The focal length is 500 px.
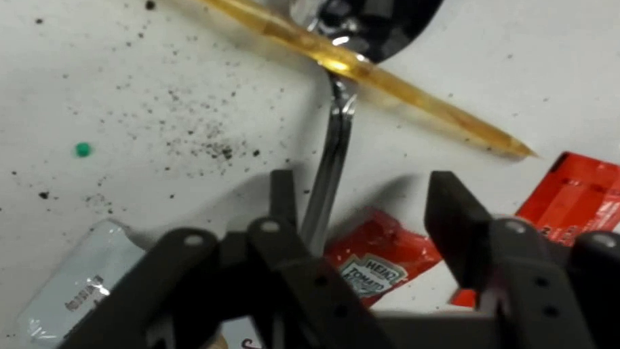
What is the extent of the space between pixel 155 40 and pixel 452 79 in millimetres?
92

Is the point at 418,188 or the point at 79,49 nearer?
the point at 79,49

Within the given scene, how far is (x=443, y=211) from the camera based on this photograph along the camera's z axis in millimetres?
158

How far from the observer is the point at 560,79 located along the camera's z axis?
0.17 m

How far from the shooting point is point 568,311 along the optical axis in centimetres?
9.3

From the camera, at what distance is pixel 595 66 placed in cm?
16.7

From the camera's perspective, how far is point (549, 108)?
0.17 m

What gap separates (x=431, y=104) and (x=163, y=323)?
0.11 metres

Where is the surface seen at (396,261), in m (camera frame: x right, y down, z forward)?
(0.033, 0.033, 0.194)

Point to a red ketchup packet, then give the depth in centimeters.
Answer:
(380,266), 19.5 centimeters

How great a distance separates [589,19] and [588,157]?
0.06 meters

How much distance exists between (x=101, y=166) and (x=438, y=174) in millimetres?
110

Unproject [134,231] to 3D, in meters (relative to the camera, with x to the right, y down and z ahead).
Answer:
(-0.064, 0.021, 0.177)

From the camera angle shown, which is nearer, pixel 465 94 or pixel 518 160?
pixel 465 94

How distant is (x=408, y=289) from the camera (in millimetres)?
223

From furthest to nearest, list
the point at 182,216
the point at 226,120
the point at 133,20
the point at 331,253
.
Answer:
the point at 331,253 → the point at 182,216 → the point at 226,120 → the point at 133,20

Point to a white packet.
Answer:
[83, 283]

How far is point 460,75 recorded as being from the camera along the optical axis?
0.16 meters

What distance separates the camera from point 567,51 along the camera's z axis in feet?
0.53
